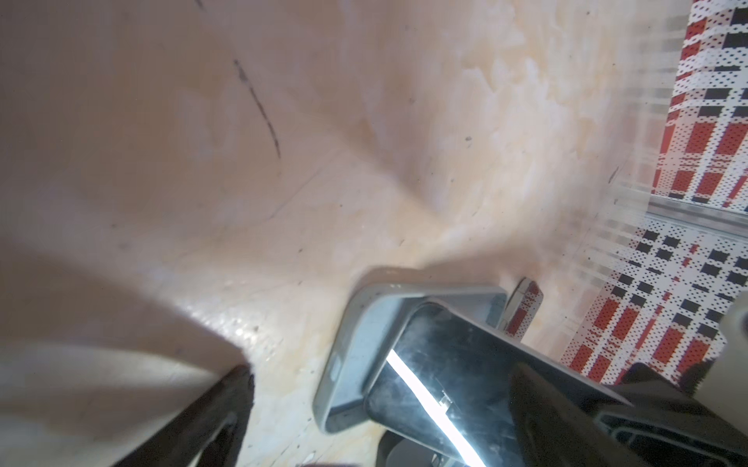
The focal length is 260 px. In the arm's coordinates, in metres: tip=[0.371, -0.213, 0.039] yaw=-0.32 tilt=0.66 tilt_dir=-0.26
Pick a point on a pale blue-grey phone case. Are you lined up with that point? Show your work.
Pale blue-grey phone case: pixel (352, 352)
Spot straight below the gripper: (337, 333)
Error right in the image ≈ 0.004 m
Error up in the image ≈ -0.010 m
Image right, in the arm's axes = (cos(yaw), sin(yaw)) = (cos(-0.32), sin(-0.32)) = (0.949, -0.315)
Image up, in the arm's axes = (-sin(yaw), cos(yaw)) = (0.315, 0.949)
Move = error right × image right + error up × image up = 0.004 × (0.949, -0.315) + (-0.010) × (0.315, 0.949) = (0.001, -0.011) m
New position = tip + move = (0.371, -0.213) + (0.001, -0.011) = (0.372, -0.224) m
Distance to move = √(0.001² + (-0.011)²) = 0.011 m
Lined up (within 0.02 m)? 0.011 < 0.02, so yes
